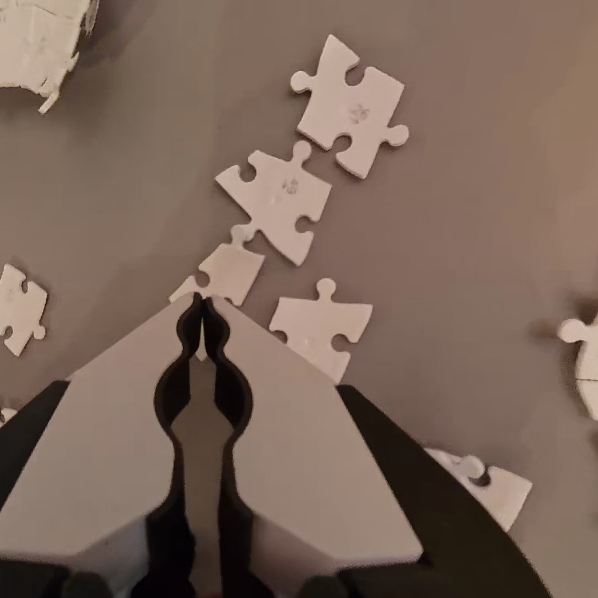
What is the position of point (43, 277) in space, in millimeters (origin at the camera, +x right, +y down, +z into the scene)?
(-105, -9, 173)

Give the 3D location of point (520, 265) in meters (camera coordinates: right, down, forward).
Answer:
(0.056, -0.008, 0.139)

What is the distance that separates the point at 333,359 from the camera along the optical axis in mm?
145

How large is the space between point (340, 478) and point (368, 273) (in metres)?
0.081

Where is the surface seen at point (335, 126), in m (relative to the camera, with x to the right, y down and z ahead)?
(0.009, -0.051, 0.149)

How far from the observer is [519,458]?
136 millimetres

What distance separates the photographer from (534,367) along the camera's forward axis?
13.7cm

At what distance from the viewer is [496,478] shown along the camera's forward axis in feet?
0.435

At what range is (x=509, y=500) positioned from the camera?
0.131 metres

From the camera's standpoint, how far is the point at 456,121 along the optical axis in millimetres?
144

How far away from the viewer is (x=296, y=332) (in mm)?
148

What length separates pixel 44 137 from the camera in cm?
17.5

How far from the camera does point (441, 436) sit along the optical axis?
0.459ft
